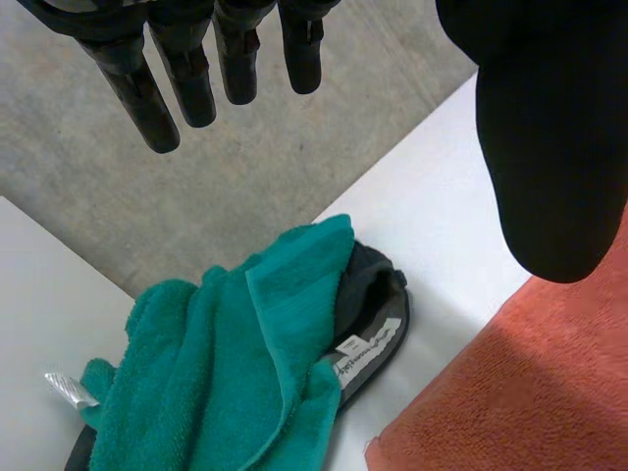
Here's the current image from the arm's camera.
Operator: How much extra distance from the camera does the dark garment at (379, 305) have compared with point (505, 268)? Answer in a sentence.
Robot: My estimate is 4.6cm.
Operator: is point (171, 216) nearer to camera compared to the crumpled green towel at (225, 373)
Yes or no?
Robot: no
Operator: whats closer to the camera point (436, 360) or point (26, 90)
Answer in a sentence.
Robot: It looks like point (436, 360) is nearer.
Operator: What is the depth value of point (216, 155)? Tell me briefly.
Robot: 58.2cm, roughly.
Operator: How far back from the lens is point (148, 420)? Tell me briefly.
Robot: Roughly 27.5cm from the viewpoint.
